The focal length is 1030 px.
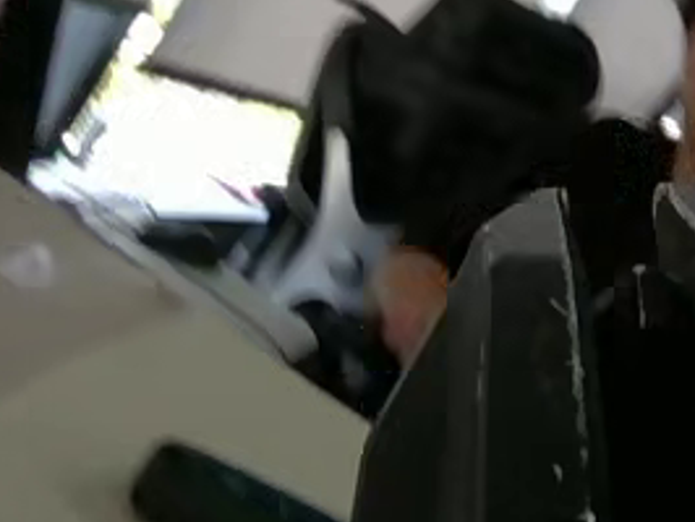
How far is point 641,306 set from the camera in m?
0.078

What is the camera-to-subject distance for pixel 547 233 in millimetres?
80

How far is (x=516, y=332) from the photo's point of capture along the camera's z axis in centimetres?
6.9

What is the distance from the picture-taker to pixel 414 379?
0.242ft

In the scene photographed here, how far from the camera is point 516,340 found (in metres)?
0.068
